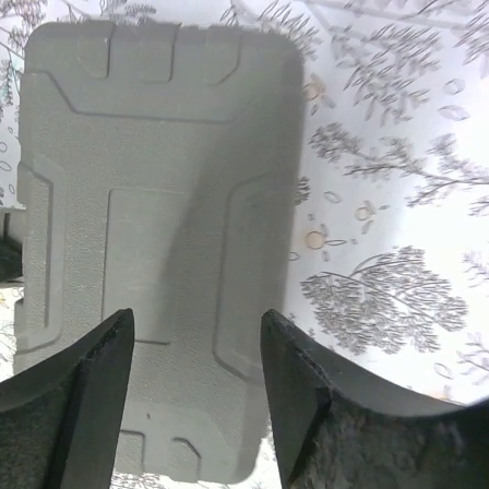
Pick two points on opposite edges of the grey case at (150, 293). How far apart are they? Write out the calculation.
Real span ≈ 19.2 cm
Opposite edges: (141, 471), (166, 24)
Span in pixels = sqrt((166 - 141)^2 + (471 - 24)^2) = 448 px
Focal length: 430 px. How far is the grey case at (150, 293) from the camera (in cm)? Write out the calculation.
Distance = focal length * real span / span in pixels = 430 * 19.2 / 448 = 18.4 cm
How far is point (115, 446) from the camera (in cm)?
12.4
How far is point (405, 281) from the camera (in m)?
0.204
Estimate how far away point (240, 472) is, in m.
0.189
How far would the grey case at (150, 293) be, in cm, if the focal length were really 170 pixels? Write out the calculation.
Distance = focal length * real span / span in pixels = 170 * 19.2 / 448 = 7.3 cm
